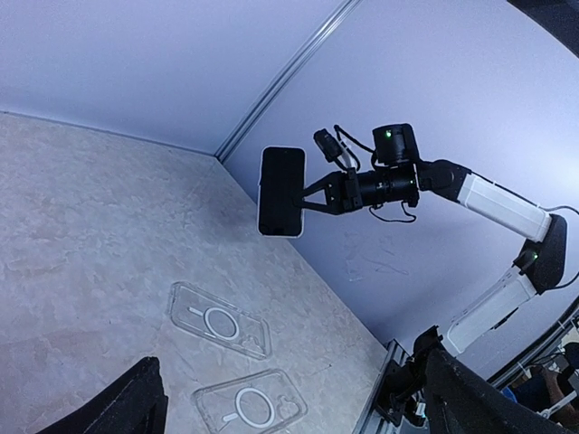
approach-axis distance from the gripper tips to the phone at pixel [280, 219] (centimeters): 37.8
the phone lateral displacement from the fingertips (centimeters; use signs: + is right): -1.4
